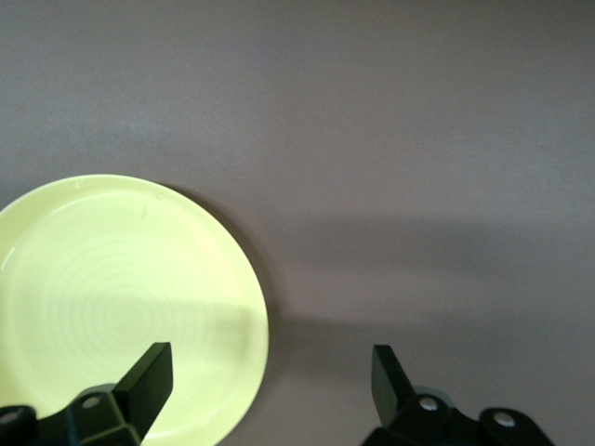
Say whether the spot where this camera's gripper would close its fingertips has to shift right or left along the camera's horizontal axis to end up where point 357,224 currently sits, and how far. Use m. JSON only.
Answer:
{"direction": "right", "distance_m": 0.046}

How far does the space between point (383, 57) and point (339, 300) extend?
0.15 meters

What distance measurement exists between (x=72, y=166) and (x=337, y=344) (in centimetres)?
19.6

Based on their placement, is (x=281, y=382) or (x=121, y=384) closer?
(x=121, y=384)

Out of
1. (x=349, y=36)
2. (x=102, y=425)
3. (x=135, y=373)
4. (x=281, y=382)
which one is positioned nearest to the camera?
(x=102, y=425)

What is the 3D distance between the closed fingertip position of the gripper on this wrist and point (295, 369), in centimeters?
7.3

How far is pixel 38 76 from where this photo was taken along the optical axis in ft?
0.69

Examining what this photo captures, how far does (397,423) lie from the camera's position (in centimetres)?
9.7

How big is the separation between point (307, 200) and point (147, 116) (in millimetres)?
107

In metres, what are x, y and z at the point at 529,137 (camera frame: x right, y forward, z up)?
(0.137, 0.213, 0.052)

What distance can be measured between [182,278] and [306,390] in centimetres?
10.6

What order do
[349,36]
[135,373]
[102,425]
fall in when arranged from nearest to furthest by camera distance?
1. [102,425]
2. [135,373]
3. [349,36]

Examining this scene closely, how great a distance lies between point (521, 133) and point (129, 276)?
25.1 centimetres

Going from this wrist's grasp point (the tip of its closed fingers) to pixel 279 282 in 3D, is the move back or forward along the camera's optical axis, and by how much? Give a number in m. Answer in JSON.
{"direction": "forward", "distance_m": 0.059}

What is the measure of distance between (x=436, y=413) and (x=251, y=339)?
135 mm

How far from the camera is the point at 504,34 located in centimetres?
20.7

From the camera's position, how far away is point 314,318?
0.738ft

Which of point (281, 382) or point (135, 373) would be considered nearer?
point (135, 373)

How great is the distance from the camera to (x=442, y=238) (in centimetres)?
21.9

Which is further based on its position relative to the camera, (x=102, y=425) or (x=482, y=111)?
(x=482, y=111)

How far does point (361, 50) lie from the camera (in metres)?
0.21

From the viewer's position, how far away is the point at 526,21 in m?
0.21

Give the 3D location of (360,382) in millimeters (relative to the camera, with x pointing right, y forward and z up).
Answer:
(39, 229, -101)

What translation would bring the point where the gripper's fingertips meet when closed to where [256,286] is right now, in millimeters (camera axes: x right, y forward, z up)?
(-15, 47, 23)

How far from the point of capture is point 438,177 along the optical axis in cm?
21.6

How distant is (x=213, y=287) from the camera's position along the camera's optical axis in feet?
0.71

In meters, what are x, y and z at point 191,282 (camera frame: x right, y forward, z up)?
(-0.065, 0.217, -0.035)
